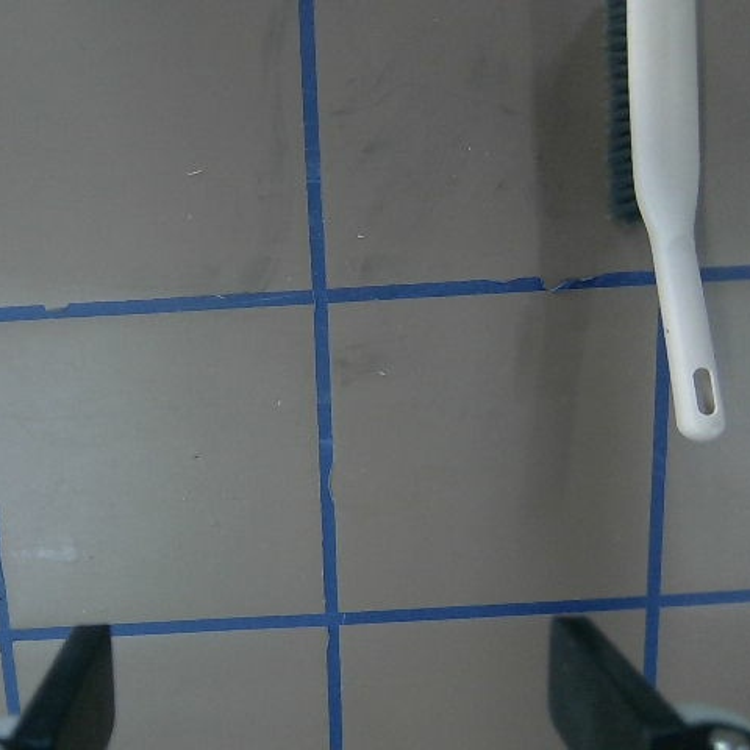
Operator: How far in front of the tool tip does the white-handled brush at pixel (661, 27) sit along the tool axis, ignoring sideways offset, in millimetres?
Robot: 281 mm
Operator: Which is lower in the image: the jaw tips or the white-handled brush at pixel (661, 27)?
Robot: the jaw tips
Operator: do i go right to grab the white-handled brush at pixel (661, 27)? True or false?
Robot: true
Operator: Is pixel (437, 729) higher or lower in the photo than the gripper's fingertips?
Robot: lower
